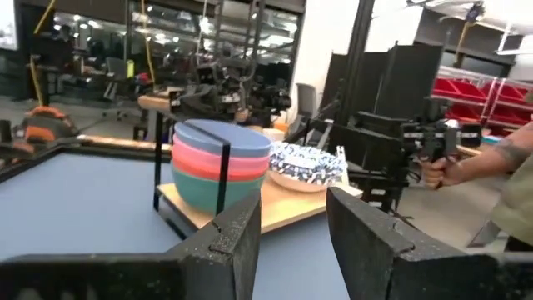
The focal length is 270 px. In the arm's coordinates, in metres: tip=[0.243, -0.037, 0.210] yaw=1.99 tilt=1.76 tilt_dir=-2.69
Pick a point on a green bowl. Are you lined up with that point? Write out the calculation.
Green bowl: pixel (196, 188)
Spot straight below the gripper: below the picture
Gap right in the picture ≈ -0.096 m
Gap up in the picture ≈ 0.252 m
Picture right, in the arm's axes = (cos(yaw), sin(yaw)) = (cos(1.99), sin(1.99)) = (-0.407, 0.913)
Picture up, in the arm's axes = (-sin(yaw), cos(yaw)) = (-0.913, -0.407)
Move = gap right · picture right + gap up · picture up = -0.096 · (-0.407, 0.913) + 0.252 · (-0.913, -0.407) = (-0.191, -0.190) m
Goal = tip + move = (0.243, -0.037) + (-0.191, -0.190) = (0.052, -0.227) m
Distance to move = √((-0.191)² + (-0.190)²) = 0.269 m
Lined up (within 0.02 m)? 0.269 ≥ 0.02, so no
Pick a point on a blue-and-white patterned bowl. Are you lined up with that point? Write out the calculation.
Blue-and-white patterned bowl: pixel (306, 163)
Spot straight below the gripper: below the picture
Gap right in the picture ≈ 0.073 m
Gap up in the picture ≈ 0.421 m
Picture right, in the arm's axes = (cos(yaw), sin(yaw)) = (cos(1.99), sin(1.99)) = (-0.407, 0.913)
Picture up, in the arm's axes = (-sin(yaw), cos(yaw)) = (-0.913, -0.407)
Move = gap right · picture right + gap up · picture up = 0.073 · (-0.407, 0.913) + 0.421 · (-0.913, -0.407) = (-0.414, -0.105) m
Goal = tip + move = (0.243, -0.037) + (-0.414, -0.105) = (-0.171, -0.142) m
Distance to move = √((-0.414)² + (-0.105)²) = 0.427 m
Lined up (within 0.02 m)? 0.427 ≥ 0.02, so no
